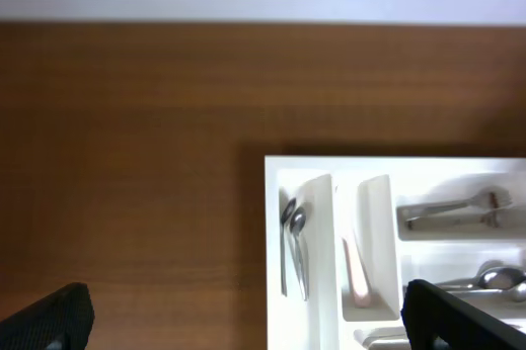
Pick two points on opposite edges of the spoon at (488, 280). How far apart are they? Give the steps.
True size ≈ 4.0 cm
Edges: (487, 296), (489, 268)
Size in the image = √((489 − 487)² + (296 − 268)²) = 28 px
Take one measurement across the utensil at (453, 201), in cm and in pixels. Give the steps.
True size ≈ 16.9 cm
Edges: (402, 207), (510, 195)
Size in the image = √((510 − 402)² + (207 − 195)²) = 109 px
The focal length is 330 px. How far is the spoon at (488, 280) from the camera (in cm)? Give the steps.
Depth = focal length × true size ÷ size in the image = 330 × 4.0 ÷ 28 = 47.1 cm
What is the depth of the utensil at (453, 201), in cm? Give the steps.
Depth = focal length × true size ÷ size in the image = 330 × 16.9 ÷ 109 = 51.2 cm
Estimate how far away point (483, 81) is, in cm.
54.0
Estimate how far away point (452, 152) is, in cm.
51.5
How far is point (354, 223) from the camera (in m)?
0.485
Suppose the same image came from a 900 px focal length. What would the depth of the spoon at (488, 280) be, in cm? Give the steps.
Depth = focal length × true size ÷ size in the image = 900 × 4.0 ÷ 28 = 128.6 cm
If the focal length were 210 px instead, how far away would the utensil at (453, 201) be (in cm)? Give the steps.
Depth = focal length × true size ÷ size in the image = 210 × 16.9 ÷ 109 = 32.6 cm
